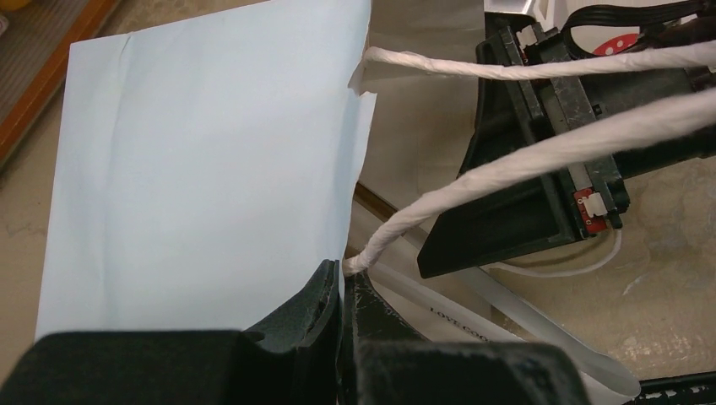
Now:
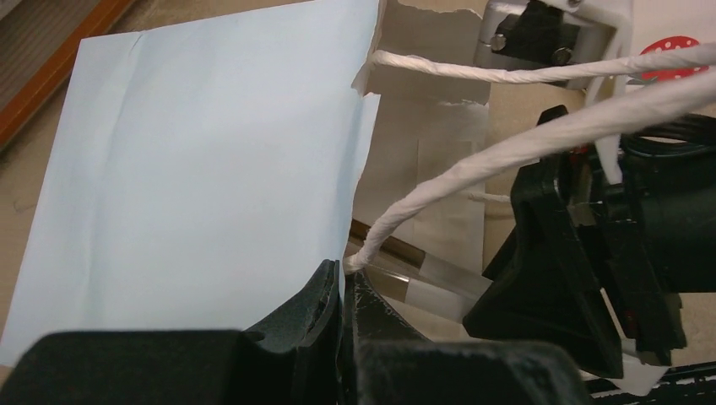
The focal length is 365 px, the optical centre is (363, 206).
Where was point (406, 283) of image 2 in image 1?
hidden
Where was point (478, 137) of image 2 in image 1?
[421, 152]
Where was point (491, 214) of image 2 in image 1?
hidden
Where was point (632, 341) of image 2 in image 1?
hidden
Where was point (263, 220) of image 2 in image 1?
[175, 260]
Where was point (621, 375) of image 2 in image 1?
out of view
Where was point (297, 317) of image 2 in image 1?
on the gripper
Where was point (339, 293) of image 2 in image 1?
on the gripper
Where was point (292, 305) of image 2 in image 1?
on the gripper
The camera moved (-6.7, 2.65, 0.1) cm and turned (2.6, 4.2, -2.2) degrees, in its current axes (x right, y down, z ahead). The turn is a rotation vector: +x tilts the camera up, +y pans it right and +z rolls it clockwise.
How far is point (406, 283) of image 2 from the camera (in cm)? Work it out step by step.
Same point in image 1: hidden, so can't triangulate
Depth: about 23.8 cm
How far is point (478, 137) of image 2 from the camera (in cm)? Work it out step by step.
Same point in image 1: (421, 152)
Lens distortion: small
Corrected for the turn = (421, 152) rotated by (-2.6, -4.2, 2.2) degrees = (395, 171)
Shift in x = 395 - 478 = -83 px
Pixels from centre = 395 - 363 = 32 px
Depth = (focal length * move right - pixels from centre * move ahead) / shift = (365 * (-6.7) - 32 * 0.1) / (-83) = (-2445.5 - 3.2) / (-83) = -2448.7 / (-83) = 29.5 cm
